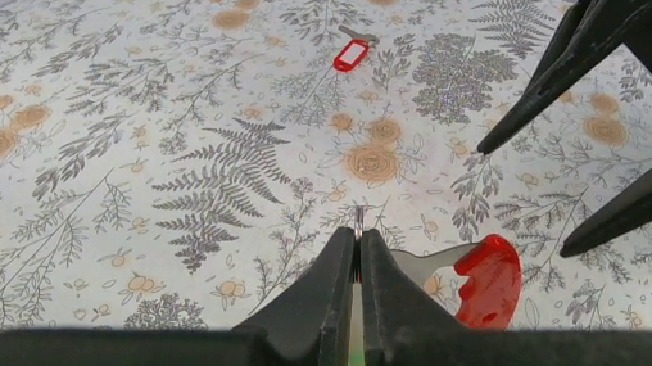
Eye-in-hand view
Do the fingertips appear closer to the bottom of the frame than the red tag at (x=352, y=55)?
Yes.
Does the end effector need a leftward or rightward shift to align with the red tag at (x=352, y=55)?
Left, as far as I can tell.
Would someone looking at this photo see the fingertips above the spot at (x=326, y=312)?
Yes.
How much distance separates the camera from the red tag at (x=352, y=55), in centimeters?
About 51 cm from the camera.
